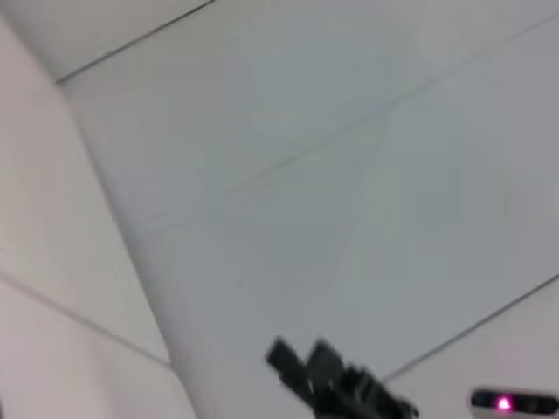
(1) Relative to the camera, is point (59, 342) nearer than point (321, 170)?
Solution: Yes
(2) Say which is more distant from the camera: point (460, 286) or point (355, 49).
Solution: Given point (460, 286) and point (355, 49), the farther one from the lens is point (355, 49).
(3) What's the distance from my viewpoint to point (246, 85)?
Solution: The estimated depth of point (246, 85) from the camera is 96.1 cm.
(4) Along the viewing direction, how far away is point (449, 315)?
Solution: Point (449, 315) lies at roughly 77.1 cm from the camera.
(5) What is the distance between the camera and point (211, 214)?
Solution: By my estimate, point (211, 214) is 88.3 cm from the camera.
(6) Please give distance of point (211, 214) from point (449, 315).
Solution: A straight line from point (211, 214) to point (449, 315) would be 40.0 cm long.
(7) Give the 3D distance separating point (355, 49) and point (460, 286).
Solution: Point (355, 49) and point (460, 286) sit about 45.4 cm from each other.
